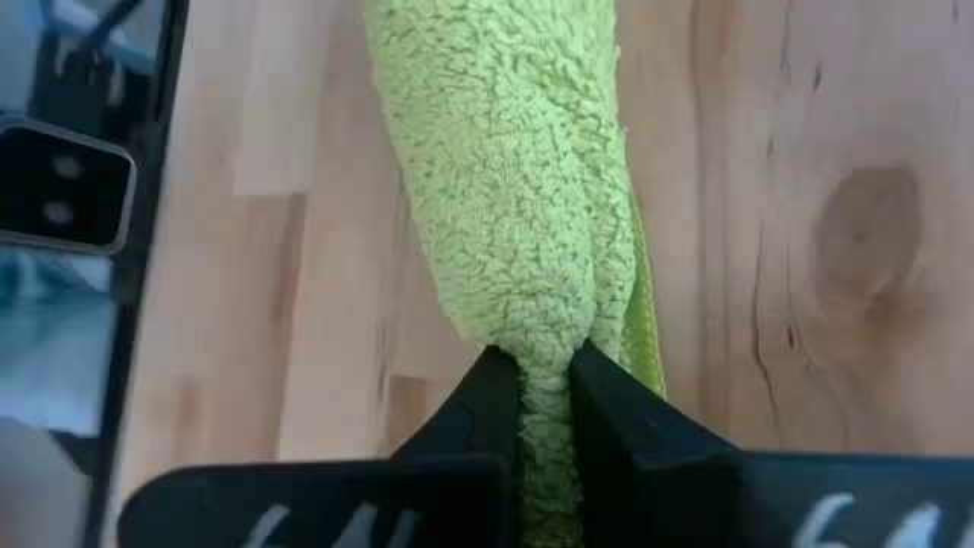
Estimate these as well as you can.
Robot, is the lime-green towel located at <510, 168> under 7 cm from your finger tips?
yes
